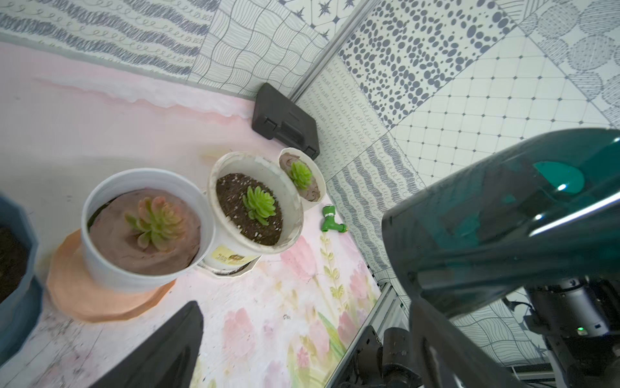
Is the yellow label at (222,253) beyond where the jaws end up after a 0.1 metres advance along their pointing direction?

Yes.

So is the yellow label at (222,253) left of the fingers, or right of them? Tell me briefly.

Left for the yellow label at (222,253).

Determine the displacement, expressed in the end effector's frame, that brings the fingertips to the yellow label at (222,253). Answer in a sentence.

It's 0.127 metres to the left, 0.145 metres down and 0.192 metres forward.

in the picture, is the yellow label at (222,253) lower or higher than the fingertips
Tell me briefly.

In the picture, the yellow label at (222,253) appears higher than the fingertips.

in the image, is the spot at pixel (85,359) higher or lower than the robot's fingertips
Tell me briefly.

In the image, the spot at pixel (85,359) appears lower than the robot's fingertips.

